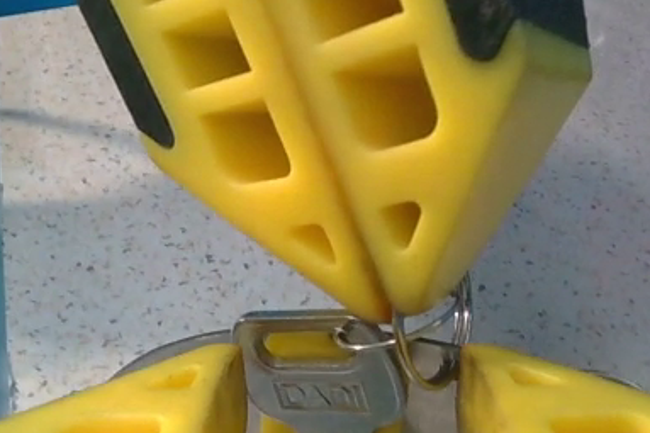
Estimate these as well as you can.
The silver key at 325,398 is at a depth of 3.7 inches.
